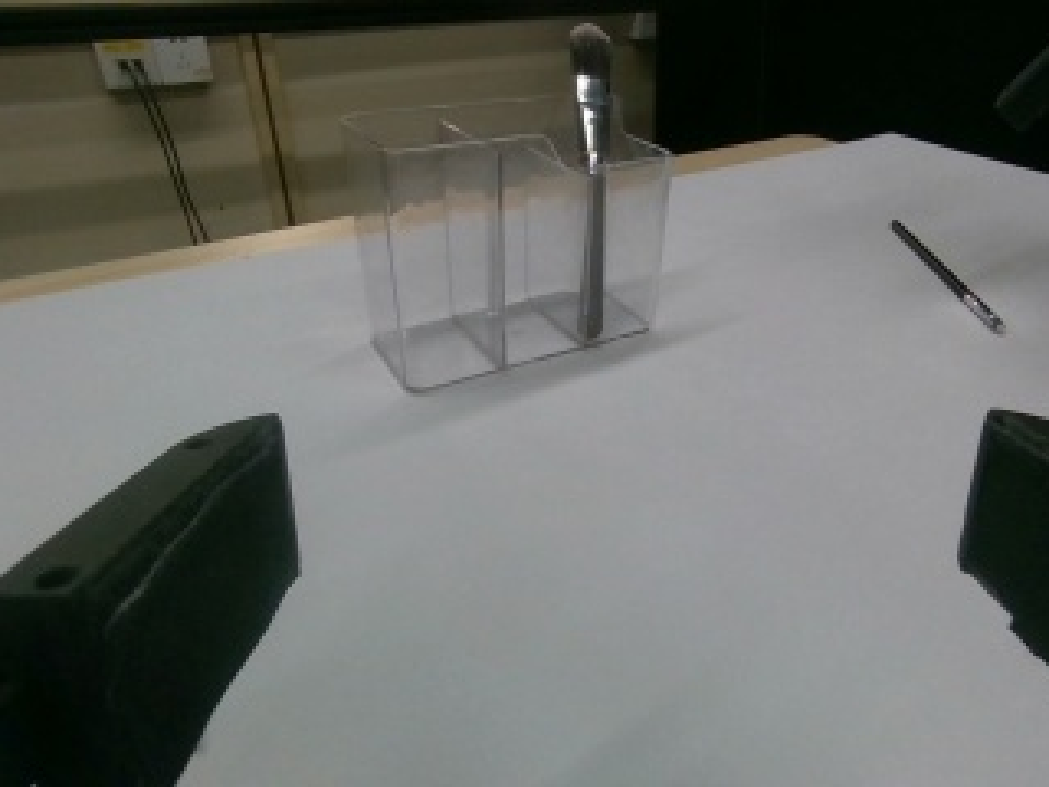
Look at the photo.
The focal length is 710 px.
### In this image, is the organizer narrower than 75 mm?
No.

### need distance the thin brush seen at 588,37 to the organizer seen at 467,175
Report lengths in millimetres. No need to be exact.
Approximately 113 mm.

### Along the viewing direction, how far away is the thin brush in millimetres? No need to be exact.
That's 321 mm.

